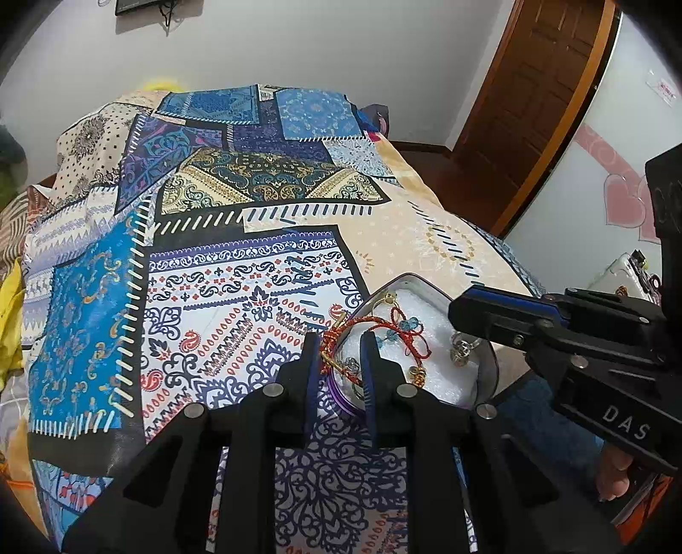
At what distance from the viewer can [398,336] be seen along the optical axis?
0.160 meters

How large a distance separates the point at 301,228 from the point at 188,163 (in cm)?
16.0

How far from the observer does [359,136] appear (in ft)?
1.878

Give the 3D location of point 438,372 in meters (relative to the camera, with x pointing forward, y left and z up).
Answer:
(0.145, -0.060, -0.060)

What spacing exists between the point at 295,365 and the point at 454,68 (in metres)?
2.087

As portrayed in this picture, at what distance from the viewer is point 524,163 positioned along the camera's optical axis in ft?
4.301

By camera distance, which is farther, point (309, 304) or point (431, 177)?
point (431, 177)

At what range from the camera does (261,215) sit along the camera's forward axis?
0.737 ft

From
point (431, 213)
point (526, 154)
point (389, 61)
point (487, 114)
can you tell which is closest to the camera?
point (431, 213)

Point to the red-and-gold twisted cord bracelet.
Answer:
(330, 345)

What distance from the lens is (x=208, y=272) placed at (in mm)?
185

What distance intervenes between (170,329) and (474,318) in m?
0.183

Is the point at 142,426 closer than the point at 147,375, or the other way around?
the point at 142,426

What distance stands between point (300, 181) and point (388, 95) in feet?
5.102

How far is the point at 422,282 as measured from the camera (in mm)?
175

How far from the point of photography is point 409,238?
0.244 metres

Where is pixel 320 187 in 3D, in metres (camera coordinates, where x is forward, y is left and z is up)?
(0.265, 0.022, 0.092)

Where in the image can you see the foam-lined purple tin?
(490,367)

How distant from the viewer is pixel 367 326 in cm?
15.7
